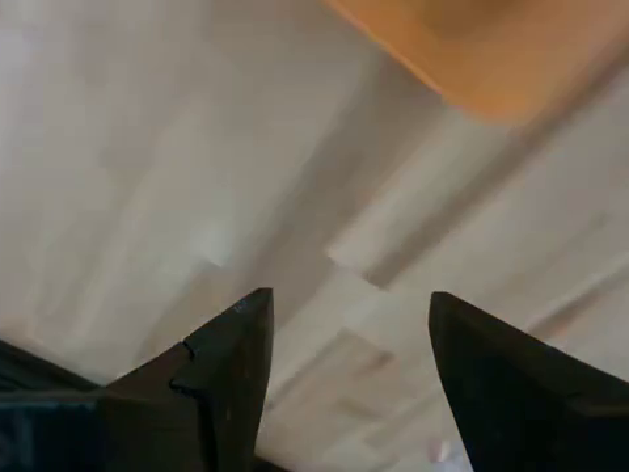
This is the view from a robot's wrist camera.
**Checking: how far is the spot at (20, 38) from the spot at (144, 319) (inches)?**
roughly 6.9 in

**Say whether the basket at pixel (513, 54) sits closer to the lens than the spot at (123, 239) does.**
yep

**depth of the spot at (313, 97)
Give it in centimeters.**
roughly 19.7 cm

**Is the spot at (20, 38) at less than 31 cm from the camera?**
yep

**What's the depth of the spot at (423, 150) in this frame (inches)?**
roughly 8.1 in

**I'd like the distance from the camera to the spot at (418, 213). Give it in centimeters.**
roughly 22.5 cm

